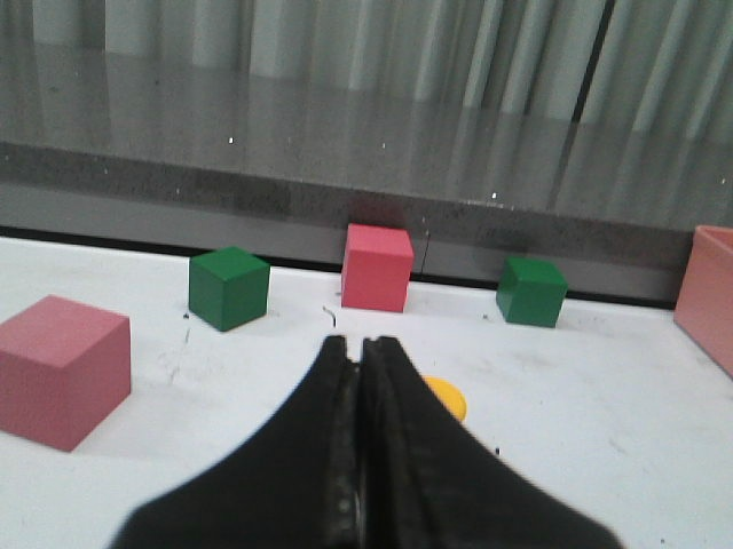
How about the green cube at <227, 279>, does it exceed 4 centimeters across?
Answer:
Yes
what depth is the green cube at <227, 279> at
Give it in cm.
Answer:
It's about 44.6 centimeters away.
